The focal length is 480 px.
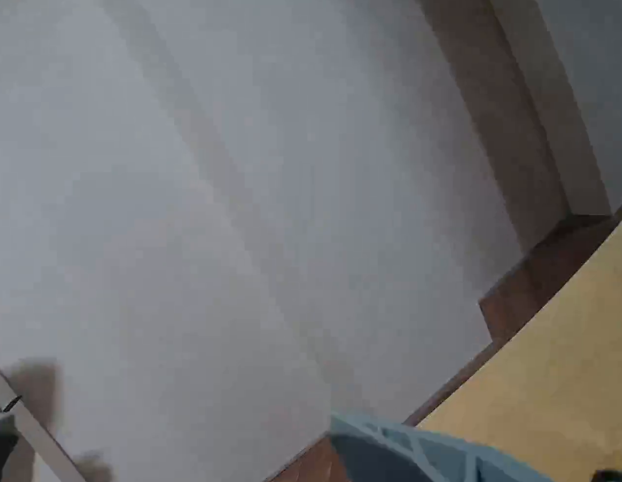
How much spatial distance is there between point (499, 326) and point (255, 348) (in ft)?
2.781

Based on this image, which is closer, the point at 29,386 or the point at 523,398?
the point at 523,398

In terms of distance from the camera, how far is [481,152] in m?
1.878

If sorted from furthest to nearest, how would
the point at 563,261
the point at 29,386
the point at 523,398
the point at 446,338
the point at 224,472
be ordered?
the point at 563,261 → the point at 446,338 → the point at 224,472 → the point at 29,386 → the point at 523,398

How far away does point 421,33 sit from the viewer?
5.655 feet

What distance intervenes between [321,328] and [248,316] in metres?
0.222

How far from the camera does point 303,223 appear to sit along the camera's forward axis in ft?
4.259

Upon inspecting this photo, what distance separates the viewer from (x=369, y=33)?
1.617 metres

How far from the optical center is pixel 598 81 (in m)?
1.917

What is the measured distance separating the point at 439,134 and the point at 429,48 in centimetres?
29.7

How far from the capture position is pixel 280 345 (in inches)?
58.28

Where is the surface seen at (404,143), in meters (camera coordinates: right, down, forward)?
(0.270, -0.279, 1.448)

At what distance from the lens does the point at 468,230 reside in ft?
6.084

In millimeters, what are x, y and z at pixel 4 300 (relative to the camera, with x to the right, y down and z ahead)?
(-780, 145, 1077)

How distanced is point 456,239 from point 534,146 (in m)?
0.555

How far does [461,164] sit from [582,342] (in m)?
1.480

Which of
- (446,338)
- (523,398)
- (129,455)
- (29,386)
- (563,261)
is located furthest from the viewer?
(563,261)

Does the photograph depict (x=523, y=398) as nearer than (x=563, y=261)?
Yes

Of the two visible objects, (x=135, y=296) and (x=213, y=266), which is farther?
(x=213, y=266)

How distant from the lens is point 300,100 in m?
1.277

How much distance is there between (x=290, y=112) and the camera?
1.265 metres

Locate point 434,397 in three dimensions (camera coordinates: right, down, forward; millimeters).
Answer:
(401, 486, 1558)

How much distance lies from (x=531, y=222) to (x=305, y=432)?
1.226 meters
